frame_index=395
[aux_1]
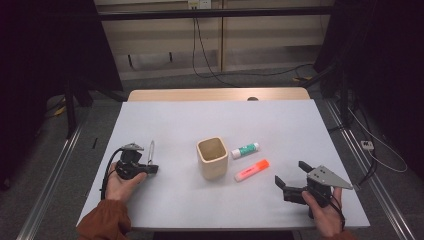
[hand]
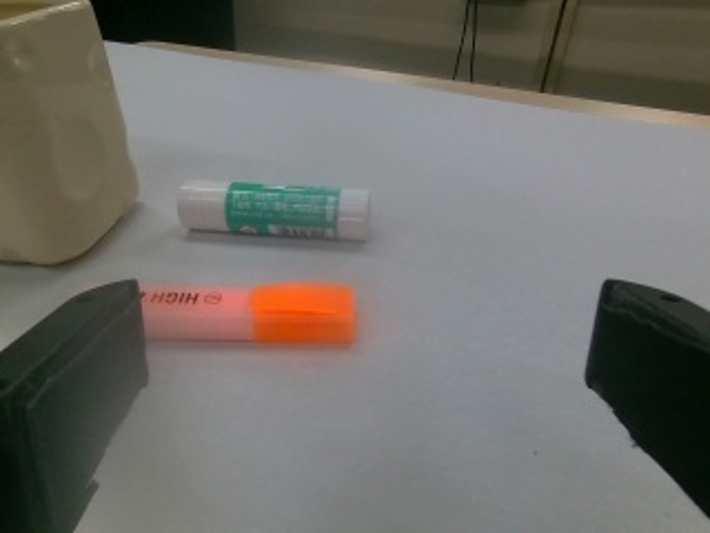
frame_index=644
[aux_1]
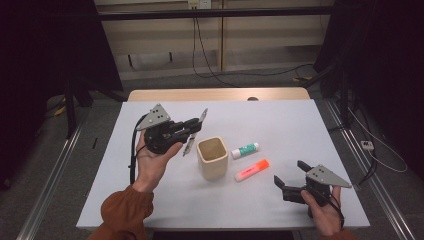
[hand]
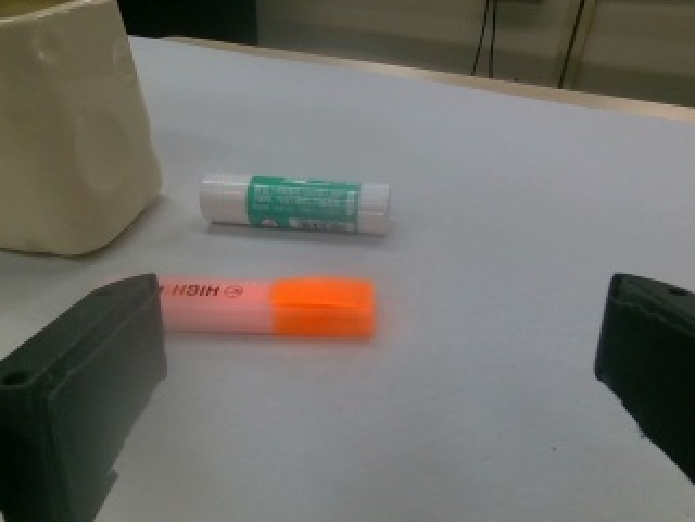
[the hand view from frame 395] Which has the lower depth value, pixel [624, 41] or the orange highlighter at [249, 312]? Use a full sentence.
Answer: Weighing pixel [624, 41] against the orange highlighter at [249, 312] for camera distance, the nearer is the orange highlighter at [249, 312].
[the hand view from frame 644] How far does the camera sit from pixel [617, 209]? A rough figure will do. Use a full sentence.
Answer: From where the picture was taken, pixel [617, 209] is about 259 mm away.
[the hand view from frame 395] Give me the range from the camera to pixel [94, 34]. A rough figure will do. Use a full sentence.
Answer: Measured from the camera, pixel [94, 34] is 206 mm away.
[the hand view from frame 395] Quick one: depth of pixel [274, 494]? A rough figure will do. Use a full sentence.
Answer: The distance between the camera and pixel [274, 494] comes out to 141 mm.
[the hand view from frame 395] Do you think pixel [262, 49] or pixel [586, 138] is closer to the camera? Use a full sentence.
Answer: Of the two, pixel [262, 49] and pixel [586, 138], the one nearest the camera is pixel [586, 138].
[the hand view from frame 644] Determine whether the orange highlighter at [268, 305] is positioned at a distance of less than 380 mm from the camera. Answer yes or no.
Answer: yes
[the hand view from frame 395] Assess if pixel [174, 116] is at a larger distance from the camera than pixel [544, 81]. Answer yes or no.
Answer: no
